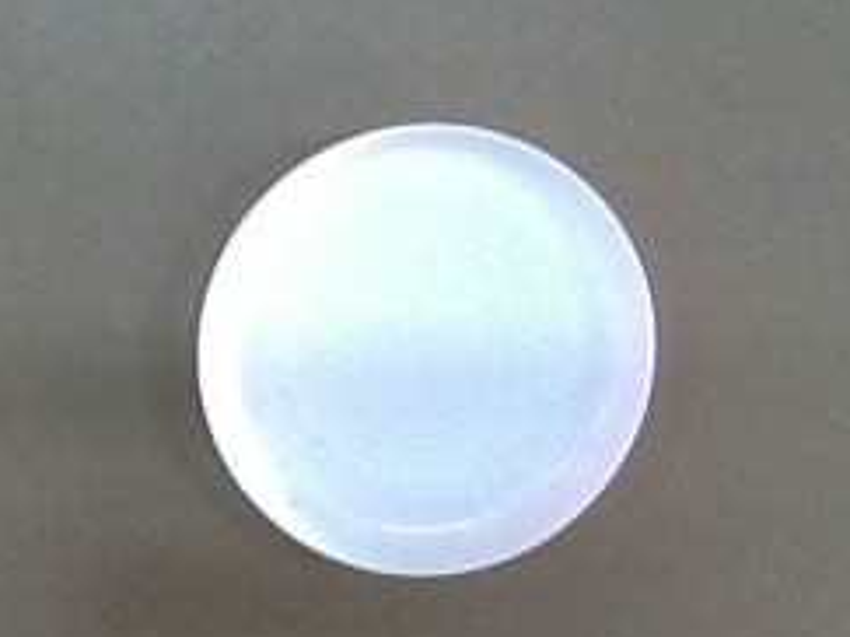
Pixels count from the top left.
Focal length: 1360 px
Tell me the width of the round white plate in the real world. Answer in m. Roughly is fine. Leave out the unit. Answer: 0.18
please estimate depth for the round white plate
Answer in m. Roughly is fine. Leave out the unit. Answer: 0.56
